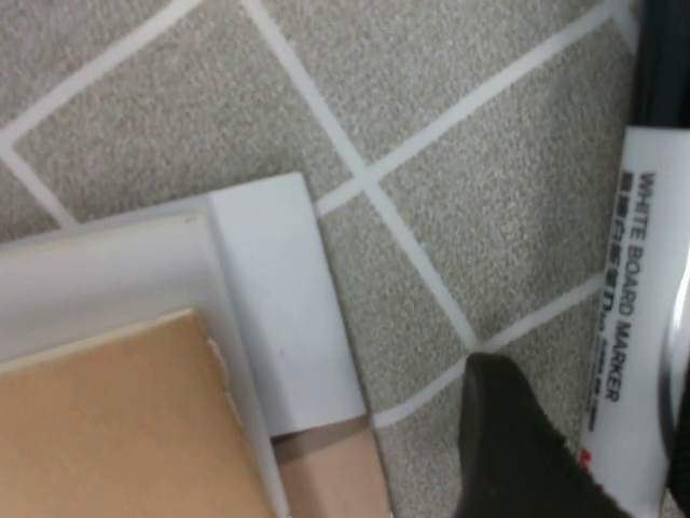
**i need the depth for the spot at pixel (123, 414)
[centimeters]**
10.5 centimeters

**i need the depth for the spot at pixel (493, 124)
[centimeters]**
10.6 centimeters

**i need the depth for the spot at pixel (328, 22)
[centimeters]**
10.2 centimeters

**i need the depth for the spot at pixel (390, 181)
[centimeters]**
10.8 centimeters

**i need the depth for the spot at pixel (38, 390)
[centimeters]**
10.4 centimeters

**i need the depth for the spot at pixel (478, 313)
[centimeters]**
11.4 centimeters

